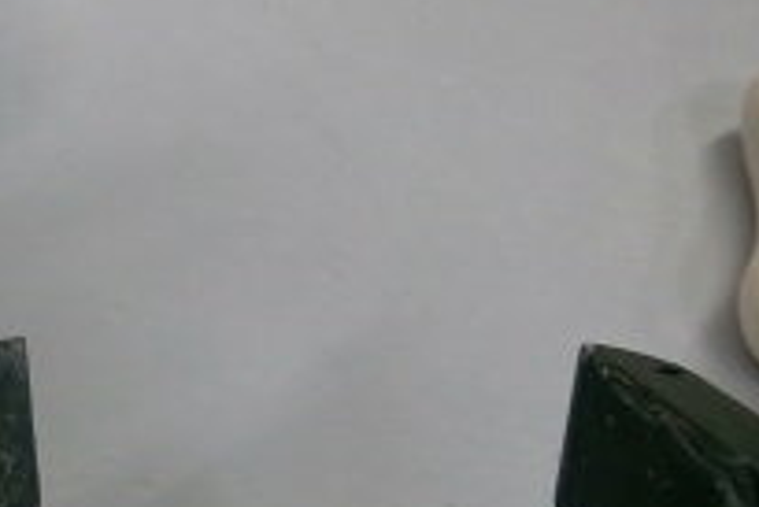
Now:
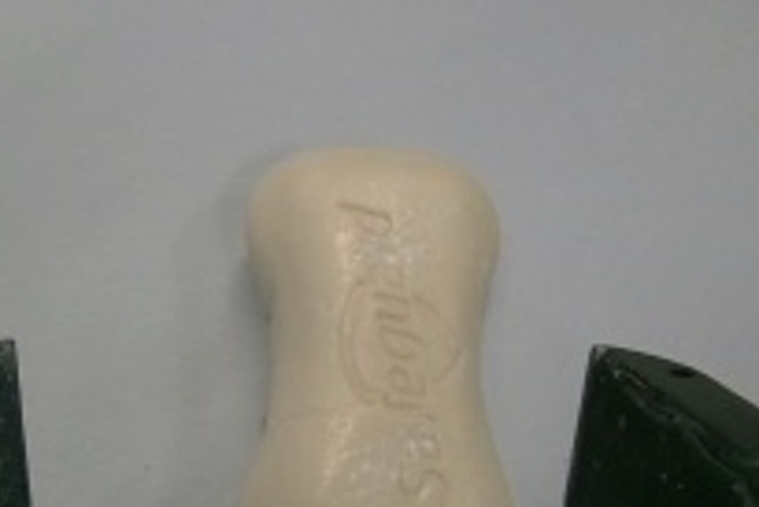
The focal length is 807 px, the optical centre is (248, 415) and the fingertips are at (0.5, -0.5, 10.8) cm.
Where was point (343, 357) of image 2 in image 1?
out of view
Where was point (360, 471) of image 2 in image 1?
out of view
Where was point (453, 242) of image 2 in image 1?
out of view
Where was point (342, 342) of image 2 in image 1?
out of view
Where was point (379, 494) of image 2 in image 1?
out of view
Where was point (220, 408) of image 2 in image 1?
[693, 235]
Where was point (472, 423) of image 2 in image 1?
out of view
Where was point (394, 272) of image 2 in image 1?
out of view
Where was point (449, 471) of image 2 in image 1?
out of view
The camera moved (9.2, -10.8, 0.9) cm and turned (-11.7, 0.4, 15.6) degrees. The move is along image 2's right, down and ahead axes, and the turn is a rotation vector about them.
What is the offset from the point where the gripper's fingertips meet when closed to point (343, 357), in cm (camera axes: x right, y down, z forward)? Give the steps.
Same point in image 1: out of view, so can't triangulate
Depth by eye: about 14.3 cm
Right of the camera = (x - centre x) * depth / focal length = (343 - 248) * 14.3 / 807 = 1.7 cm
Down from the camera = (y - centre y) * depth / focal length = (357 - 415) * 14.3 / 807 = -1.0 cm
From the fingertips = (right, down, depth) - fingertips = (1.7, -1.0, 14.3) - (0.5, -0.5, 10.8) = (1.2, -0.5, 3.5) cm
Is that point where the fingertips would close? no
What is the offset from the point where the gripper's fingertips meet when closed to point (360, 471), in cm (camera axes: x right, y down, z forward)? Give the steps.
Same point in image 1: out of view, so can't triangulate
Depth by eye: about 13.8 cm
Right of the camera = (x - centre x) * depth / focal length = (360 - 248) * 13.8 / 807 = 1.9 cm
Down from the camera = (y - centre y) * depth / focal length = (471 - 415) * 13.8 / 807 = 1.0 cm
From the fingertips = (right, down, depth) - fingertips = (1.9, 1.0, 13.8) - (0.5, -0.5, 10.8) = (1.4, 1.5, 3.0) cm
Is that point where the fingertips would close? no
